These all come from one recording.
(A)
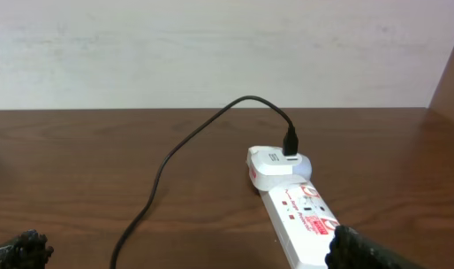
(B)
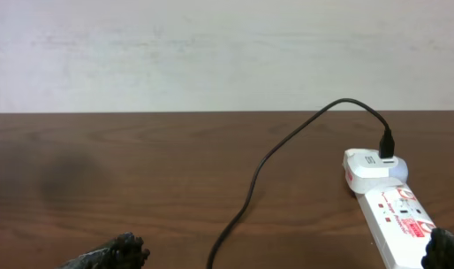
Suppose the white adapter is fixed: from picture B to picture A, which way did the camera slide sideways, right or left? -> Right.
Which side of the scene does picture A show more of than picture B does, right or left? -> Right.
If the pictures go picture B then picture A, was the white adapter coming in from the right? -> Yes.
